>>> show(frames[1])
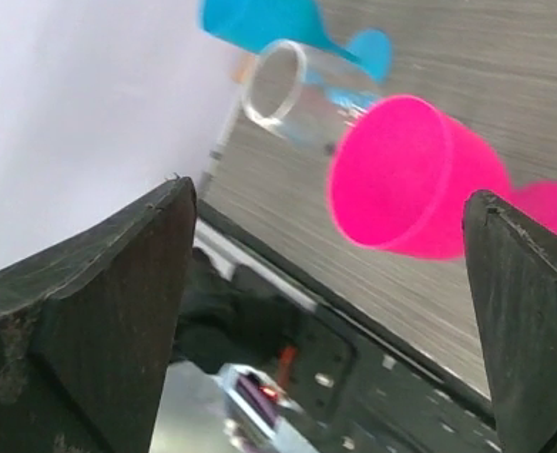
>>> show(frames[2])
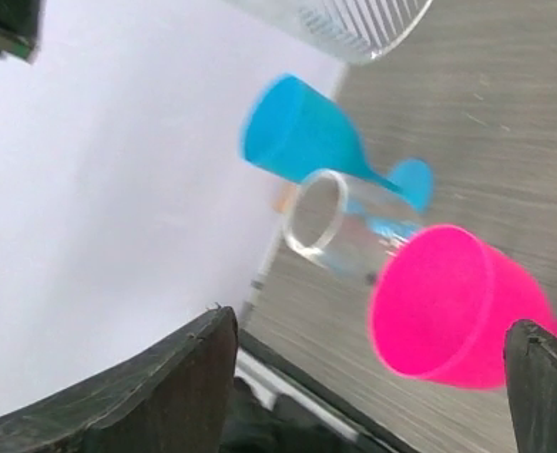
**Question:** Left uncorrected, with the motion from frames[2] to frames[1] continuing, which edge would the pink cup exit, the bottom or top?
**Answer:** Top

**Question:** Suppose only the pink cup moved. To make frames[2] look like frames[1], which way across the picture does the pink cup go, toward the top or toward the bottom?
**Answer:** Toward the top

